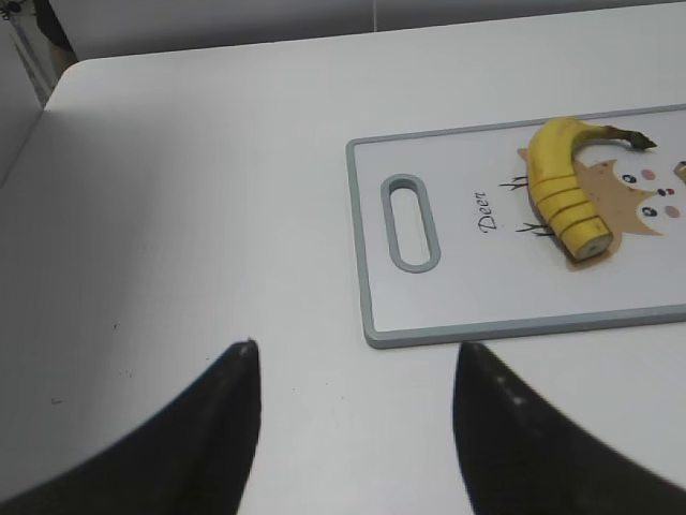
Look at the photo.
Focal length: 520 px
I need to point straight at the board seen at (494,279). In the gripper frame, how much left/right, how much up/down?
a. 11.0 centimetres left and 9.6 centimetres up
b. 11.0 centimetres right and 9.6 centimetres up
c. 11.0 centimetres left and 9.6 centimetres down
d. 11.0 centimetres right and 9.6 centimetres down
d
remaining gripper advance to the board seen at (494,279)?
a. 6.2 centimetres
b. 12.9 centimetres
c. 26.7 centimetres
c
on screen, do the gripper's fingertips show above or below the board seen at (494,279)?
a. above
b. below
b
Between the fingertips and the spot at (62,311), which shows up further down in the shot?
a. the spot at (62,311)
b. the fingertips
b
